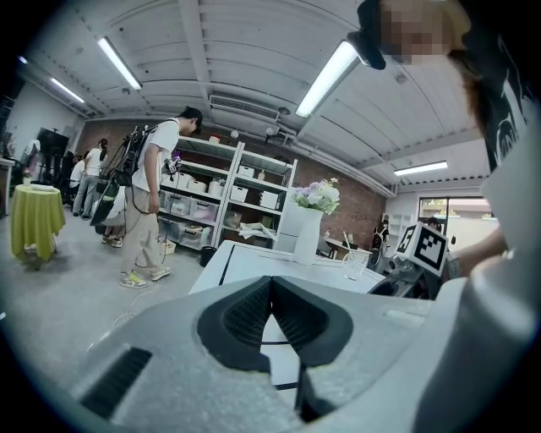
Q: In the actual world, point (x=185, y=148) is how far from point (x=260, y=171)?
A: about 1.69 m
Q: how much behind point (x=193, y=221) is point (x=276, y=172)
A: about 0.70 m
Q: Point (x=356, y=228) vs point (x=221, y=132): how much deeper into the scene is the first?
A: about 0.91 m
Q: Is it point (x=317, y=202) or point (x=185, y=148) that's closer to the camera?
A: point (x=317, y=202)
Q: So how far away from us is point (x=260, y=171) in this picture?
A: about 2.68 m
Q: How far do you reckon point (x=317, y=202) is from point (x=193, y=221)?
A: about 2.10 m
